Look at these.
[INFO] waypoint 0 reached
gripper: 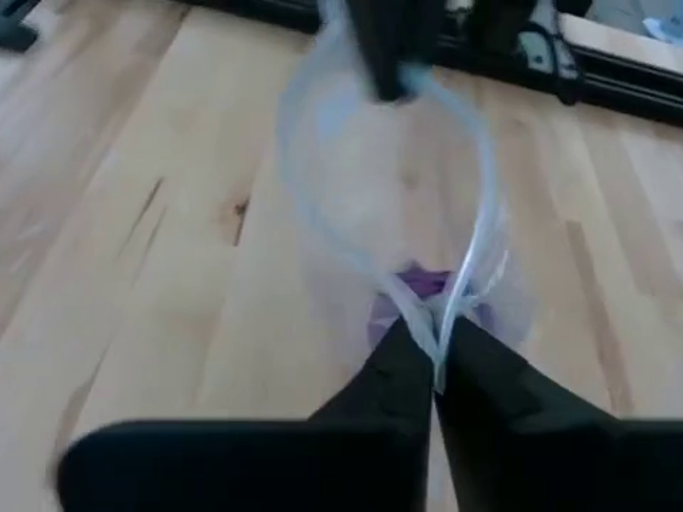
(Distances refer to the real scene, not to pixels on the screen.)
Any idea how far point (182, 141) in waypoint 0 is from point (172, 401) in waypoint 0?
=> 170 mm or so.
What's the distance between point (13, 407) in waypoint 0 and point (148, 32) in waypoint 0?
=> About 287 mm, straight-line.
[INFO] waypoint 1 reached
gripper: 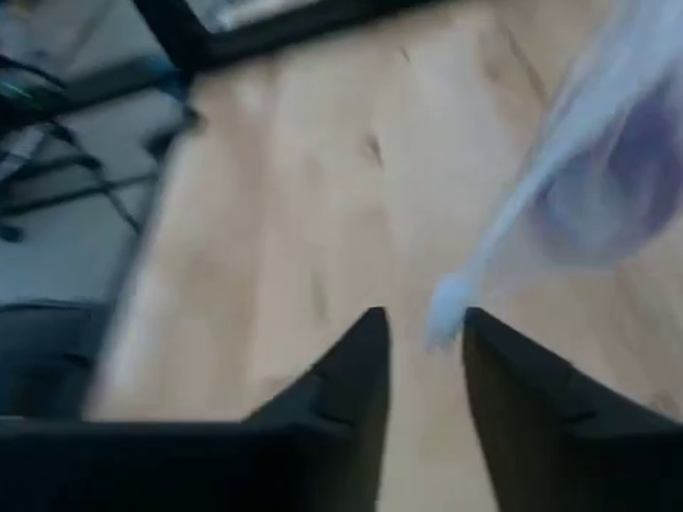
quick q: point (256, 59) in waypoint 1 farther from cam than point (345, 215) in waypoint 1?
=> yes
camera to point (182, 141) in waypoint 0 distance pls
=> Its depth is about 309 mm.
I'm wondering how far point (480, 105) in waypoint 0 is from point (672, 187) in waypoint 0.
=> Looks like 181 mm.
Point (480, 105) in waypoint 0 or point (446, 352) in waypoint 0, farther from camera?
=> Probably point (480, 105) in waypoint 0.
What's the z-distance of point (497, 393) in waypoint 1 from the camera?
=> I'd estimate 80 mm.
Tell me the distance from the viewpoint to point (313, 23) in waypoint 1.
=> That's 491 mm.
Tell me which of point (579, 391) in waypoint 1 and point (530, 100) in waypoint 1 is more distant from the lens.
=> Point (530, 100) in waypoint 1 is the more distant one.
